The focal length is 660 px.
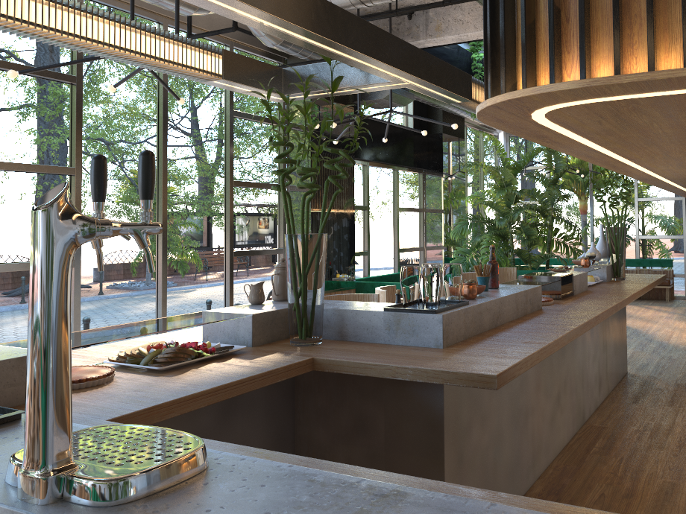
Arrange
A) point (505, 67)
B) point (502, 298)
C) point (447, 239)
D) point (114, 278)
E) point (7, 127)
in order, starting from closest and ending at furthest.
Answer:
point (505, 67) → point (502, 298) → point (7, 127) → point (114, 278) → point (447, 239)

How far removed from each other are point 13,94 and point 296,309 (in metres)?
3.89

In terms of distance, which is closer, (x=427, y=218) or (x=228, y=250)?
(x=228, y=250)

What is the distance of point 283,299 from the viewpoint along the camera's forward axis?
3670 mm

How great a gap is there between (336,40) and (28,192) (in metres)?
4.19

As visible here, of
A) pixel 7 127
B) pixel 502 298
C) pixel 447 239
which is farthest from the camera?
pixel 447 239

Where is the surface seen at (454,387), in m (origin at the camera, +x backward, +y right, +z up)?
(-3.09, 0.52, -0.60)

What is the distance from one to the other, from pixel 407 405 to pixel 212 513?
86.2 inches

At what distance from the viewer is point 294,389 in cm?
344

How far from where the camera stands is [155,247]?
6930mm

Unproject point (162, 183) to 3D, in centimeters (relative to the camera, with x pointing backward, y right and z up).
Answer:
(-690, -182, 75)

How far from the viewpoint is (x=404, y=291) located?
10.3 ft

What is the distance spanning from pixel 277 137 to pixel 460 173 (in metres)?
9.46

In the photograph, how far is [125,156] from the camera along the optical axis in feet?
21.6

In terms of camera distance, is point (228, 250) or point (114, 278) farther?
point (228, 250)

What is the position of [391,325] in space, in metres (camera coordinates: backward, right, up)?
(-3.12, 0.23, -0.32)

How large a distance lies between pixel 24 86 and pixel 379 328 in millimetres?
4200

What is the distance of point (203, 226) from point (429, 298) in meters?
4.84

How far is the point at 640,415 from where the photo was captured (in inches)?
213

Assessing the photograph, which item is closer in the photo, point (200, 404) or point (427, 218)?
point (200, 404)

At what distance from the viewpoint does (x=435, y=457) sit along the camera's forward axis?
3026 millimetres

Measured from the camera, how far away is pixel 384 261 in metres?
10.8

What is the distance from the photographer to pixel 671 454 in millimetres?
4503
